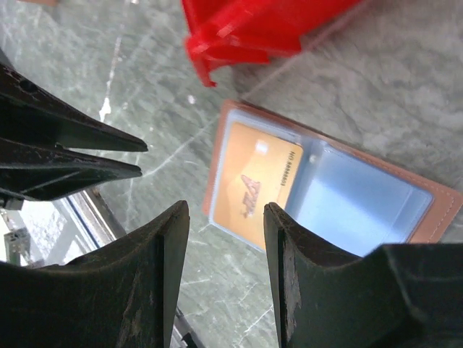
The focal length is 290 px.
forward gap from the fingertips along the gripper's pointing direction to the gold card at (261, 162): 4.8 centimeters
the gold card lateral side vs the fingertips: Right
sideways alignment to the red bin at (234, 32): Right 0.2 centimeters
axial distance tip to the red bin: 3.4 centimeters
